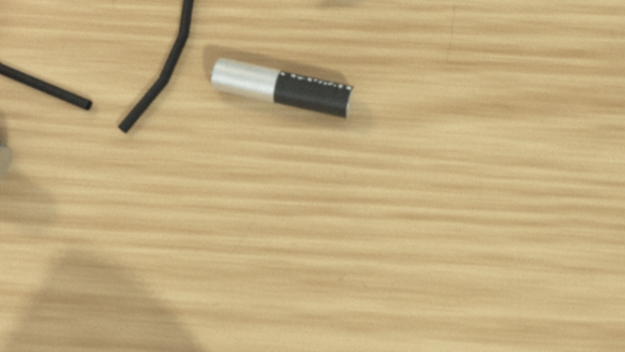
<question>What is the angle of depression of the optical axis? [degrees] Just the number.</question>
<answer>68</answer>
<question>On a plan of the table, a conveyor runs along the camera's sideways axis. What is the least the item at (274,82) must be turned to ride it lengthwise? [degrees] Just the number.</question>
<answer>15</answer>
